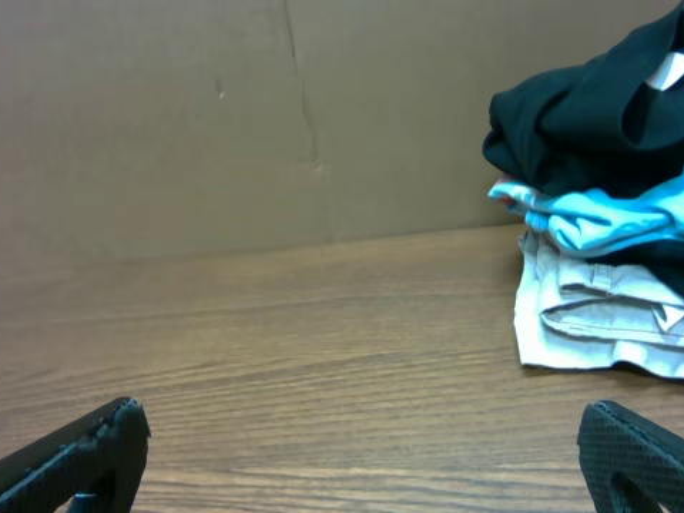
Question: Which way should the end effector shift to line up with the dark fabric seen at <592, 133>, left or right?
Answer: right

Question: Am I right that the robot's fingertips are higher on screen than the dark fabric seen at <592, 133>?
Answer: no

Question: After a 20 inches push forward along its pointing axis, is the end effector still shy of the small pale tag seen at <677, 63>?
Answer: no

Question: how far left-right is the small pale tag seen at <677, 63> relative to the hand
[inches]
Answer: 8.1 inches right

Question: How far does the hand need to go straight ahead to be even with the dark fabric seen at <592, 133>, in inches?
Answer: 9.6 inches

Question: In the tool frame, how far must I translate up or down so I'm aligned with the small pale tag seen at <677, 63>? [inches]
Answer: 2.4 inches up

